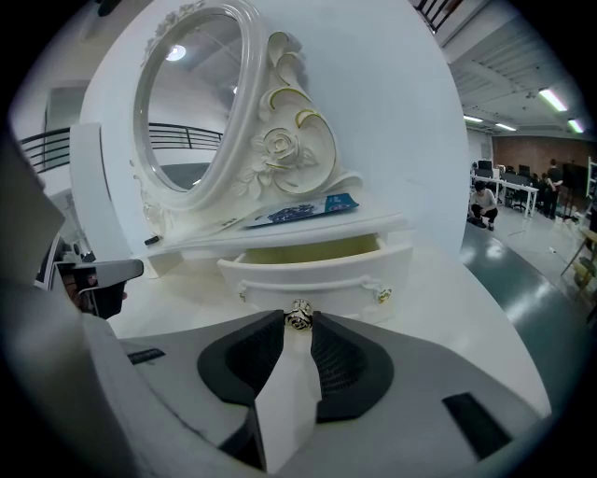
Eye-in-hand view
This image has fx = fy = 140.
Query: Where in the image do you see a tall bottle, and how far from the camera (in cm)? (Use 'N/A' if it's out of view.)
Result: N/A
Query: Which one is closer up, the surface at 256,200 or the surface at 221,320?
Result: The surface at 221,320.
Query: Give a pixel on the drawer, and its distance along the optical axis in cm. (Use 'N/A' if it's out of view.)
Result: 317,265, 10.0 cm
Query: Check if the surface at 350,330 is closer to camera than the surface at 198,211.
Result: Yes.
